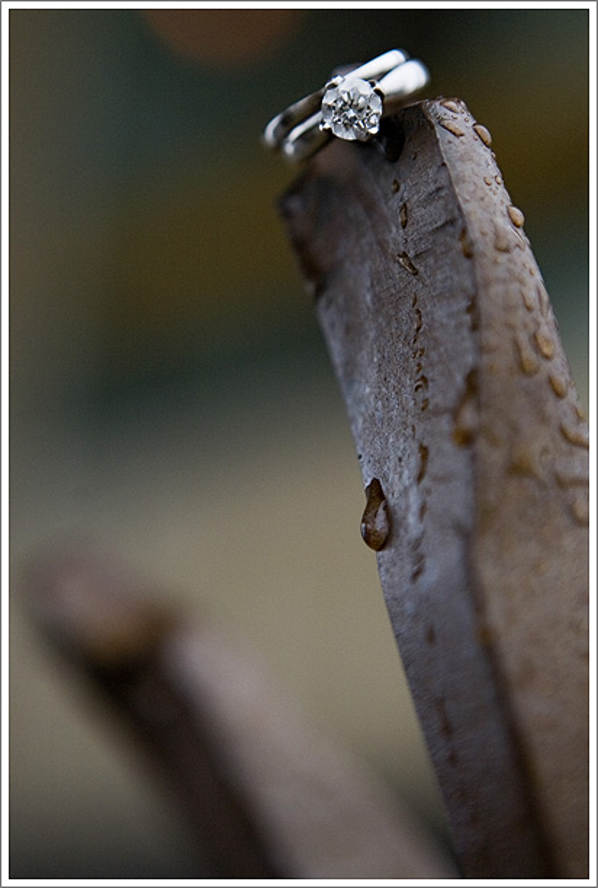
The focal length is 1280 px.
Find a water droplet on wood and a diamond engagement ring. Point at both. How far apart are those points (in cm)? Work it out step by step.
Water droplet on wood: pixel (466, 414), depth ≈ 12.9 cm
Diamond engagement ring: pixel (347, 105), depth ≈ 14.9 cm
Offset across the image ≈ 3.8 cm
Depth offset = 14.9 - 12.9 = 2.0 cm
Straight-line distance = √(offset across the image² + depth offset²) = √(3.8² + 2.0²) = 4.3 cm
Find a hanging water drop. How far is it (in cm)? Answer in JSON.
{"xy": [375, 517], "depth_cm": 14.2}
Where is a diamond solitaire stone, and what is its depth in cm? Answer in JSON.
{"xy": [351, 109], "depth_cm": 14.8}
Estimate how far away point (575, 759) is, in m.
0.128
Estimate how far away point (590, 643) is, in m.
0.131
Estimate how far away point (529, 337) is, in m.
0.132
